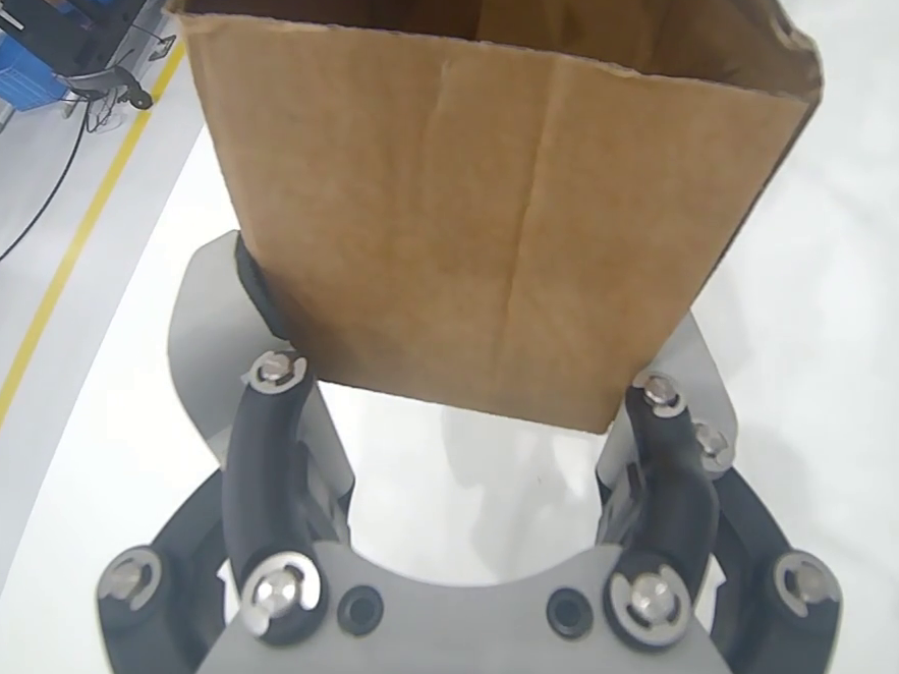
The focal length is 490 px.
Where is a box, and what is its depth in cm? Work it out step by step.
Location: (500, 112)
Edge pixels: (194, 76), (820, 76)
Span in pixels = 820 - 194 = 626 px
Physical span: about 7.9 cm
Depth = focal length * physical span / span in pixels = 490 * 7.9 / 626 = 6.2 cm
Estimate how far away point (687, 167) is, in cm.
6.2
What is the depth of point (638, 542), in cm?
6.7
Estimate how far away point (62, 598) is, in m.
0.241
